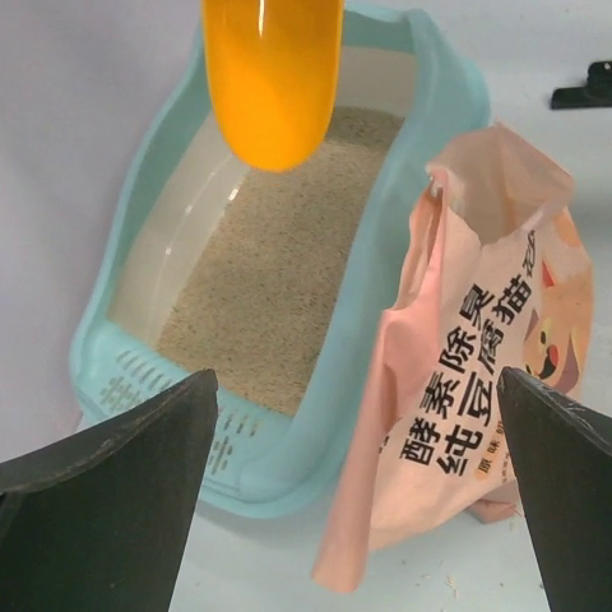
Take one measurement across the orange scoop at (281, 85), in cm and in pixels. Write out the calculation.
Actual size ≈ 6.1 cm
Endpoints: (209, 85), (335, 85)
Apparent size = 335 - 209 = 126 px
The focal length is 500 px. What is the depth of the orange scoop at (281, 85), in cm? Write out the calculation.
Distance = focal length × actual size / apparent size = 500 × 6.1 / 126 = 24.2 cm
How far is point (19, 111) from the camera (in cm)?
46.8
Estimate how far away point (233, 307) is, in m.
0.570
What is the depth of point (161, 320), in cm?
59.0
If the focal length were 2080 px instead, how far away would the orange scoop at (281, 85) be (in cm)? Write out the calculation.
Distance = focal length × actual size / apparent size = 2080 × 6.1 / 126 = 100.7 cm
